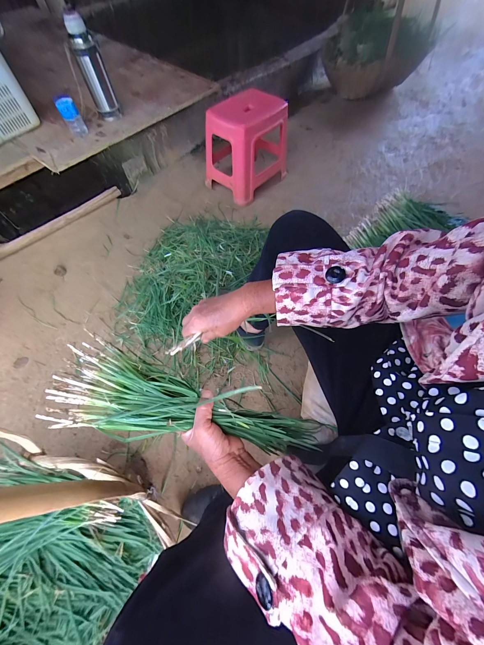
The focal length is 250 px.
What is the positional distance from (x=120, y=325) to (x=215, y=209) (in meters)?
0.701

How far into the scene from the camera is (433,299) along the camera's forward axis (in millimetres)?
272

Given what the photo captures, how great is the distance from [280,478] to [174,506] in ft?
1.510

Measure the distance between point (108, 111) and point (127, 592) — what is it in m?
1.601

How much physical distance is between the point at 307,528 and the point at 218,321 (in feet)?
0.891

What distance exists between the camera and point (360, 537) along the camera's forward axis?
0.268 metres

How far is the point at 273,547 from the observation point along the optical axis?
0.260 meters

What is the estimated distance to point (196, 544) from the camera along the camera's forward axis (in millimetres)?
330

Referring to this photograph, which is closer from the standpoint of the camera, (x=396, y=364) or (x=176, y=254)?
(x=396, y=364)

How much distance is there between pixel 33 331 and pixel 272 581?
3.245 feet

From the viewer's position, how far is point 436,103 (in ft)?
5.606

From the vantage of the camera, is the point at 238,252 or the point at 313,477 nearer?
the point at 313,477

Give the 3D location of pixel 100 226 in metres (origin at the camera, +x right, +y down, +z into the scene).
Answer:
(-0.629, -0.427, 1.094)

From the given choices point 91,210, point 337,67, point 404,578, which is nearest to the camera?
point 404,578

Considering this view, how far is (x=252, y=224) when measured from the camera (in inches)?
44.76

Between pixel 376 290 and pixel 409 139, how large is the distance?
178.2cm

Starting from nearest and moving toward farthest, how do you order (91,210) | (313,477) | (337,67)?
(313,477) < (91,210) < (337,67)

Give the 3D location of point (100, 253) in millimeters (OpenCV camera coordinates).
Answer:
(-591, -289, 1030)

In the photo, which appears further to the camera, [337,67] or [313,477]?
[337,67]

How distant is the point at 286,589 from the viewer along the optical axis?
236mm

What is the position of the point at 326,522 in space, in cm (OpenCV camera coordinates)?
(9.2, 21.8, 26.9)

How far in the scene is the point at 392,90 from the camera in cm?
170.5

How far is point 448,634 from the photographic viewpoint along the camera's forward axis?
0.157 m
